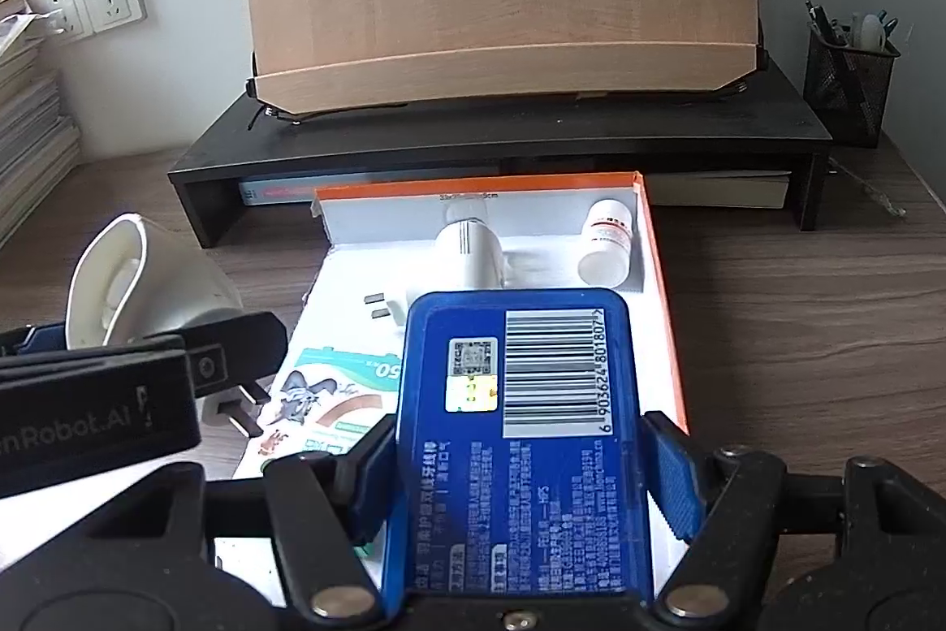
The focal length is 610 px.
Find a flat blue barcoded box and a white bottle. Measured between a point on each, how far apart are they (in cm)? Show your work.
Flat blue barcoded box: at (516, 442), depth ≈ 12.0 cm
White bottle: at (606, 244), depth ≈ 36.0 cm
Offset across the image ≈ 7.5 cm
Depth offset = 36.0 - 12.0 = 24.0 cm
Distance = √(offset across the image² + depth offset²) = √(7.5² + 24.0²) = 25.1 cm
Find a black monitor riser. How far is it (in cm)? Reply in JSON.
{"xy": [501, 154], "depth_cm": 38.9}
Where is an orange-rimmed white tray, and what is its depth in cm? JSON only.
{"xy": [658, 297], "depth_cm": 30.6}
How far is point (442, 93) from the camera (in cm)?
42.1
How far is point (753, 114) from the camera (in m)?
0.389
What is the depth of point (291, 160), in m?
0.404
